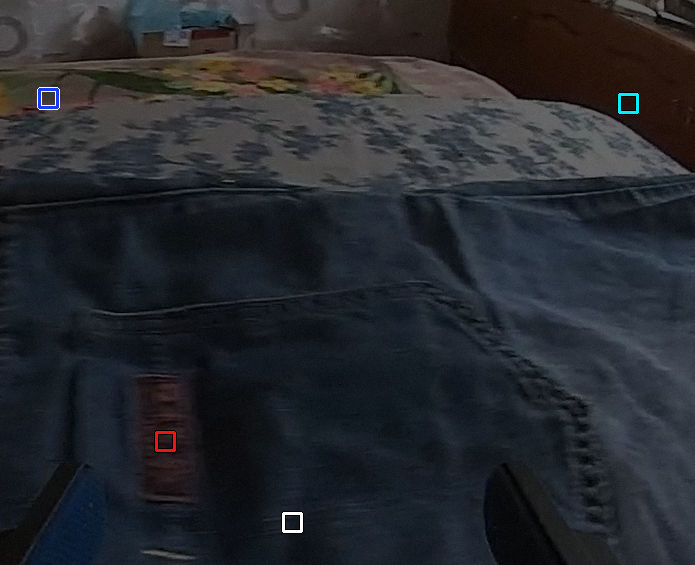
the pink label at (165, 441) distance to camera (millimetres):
179
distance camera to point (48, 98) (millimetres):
1088
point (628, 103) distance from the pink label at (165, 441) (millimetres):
1768
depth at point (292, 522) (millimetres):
165
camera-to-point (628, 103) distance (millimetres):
1635
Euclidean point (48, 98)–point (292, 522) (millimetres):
1150
